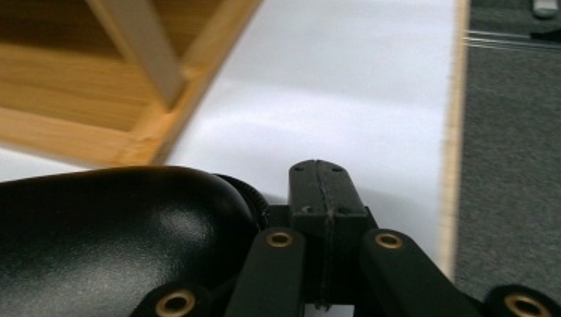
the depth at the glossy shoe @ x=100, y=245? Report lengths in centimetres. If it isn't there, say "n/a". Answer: 7.4 cm from the camera.
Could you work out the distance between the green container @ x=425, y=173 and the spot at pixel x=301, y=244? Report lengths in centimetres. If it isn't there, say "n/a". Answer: n/a
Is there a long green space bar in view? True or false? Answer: false
